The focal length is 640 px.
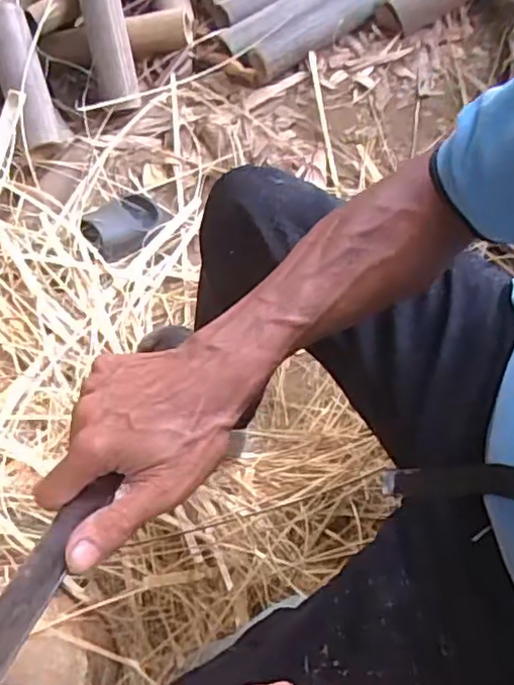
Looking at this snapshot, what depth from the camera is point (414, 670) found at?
1.553ft

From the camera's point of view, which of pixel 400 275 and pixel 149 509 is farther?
pixel 400 275

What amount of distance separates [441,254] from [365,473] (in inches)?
21.78

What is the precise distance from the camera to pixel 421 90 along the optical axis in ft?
4.115

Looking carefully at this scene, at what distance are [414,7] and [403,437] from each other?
3.422ft

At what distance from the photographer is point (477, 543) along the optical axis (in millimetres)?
492

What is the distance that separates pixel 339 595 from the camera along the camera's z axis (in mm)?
522

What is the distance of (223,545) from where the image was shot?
0.905 metres

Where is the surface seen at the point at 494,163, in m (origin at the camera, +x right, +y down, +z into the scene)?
(0.139, -0.106, 0.386)

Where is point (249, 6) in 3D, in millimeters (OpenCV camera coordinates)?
(-15, -694, 1310)

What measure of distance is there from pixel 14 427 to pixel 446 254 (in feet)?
2.270

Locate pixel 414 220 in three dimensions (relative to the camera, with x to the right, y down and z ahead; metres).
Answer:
(0.103, -0.080, 0.426)

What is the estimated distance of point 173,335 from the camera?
49.6 cm

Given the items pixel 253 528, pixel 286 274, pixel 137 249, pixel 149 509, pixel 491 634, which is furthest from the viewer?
pixel 137 249

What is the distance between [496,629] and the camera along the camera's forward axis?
1.538 ft

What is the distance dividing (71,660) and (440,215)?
0.687 m

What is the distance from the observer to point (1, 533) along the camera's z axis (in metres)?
0.858

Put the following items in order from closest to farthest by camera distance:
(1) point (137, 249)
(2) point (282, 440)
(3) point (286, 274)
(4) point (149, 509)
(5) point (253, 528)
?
(4) point (149, 509), (3) point (286, 274), (5) point (253, 528), (2) point (282, 440), (1) point (137, 249)

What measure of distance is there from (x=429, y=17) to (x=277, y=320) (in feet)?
3.791

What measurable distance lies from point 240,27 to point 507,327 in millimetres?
976

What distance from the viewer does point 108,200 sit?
1168 mm

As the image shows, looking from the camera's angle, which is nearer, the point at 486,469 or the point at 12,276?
the point at 486,469

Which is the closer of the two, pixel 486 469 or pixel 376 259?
pixel 376 259
